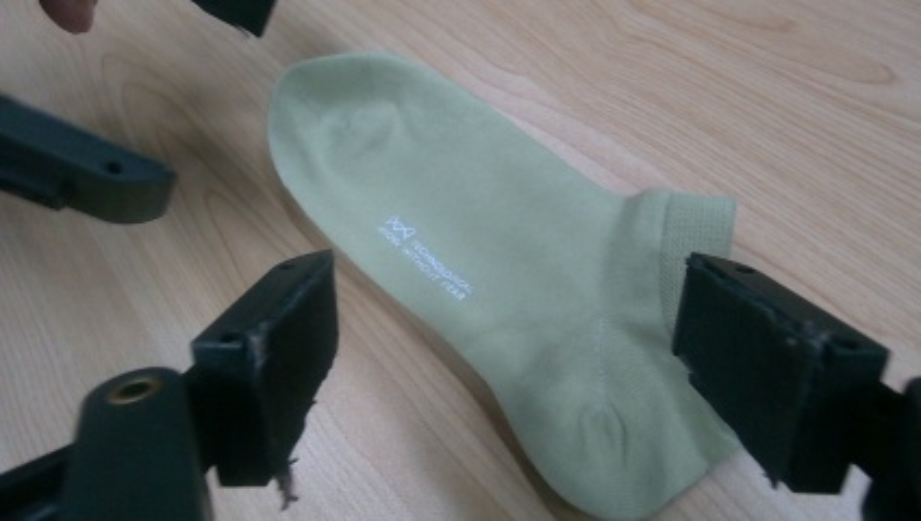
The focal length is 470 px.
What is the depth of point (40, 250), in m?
0.191
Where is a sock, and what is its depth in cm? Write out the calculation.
Pixel: (533, 261)
Endpoints: (382, 54), (733, 445)
Size in pixels = √((733 - 382)² + (445 - 54)²) = 525 px
Actual size ≈ 19.0 cm
Distance from the camera = focal length · actual size / size in pixels = 470 · 19.0 / 525 = 17.0 cm
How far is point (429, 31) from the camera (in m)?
0.218
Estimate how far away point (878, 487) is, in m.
0.062
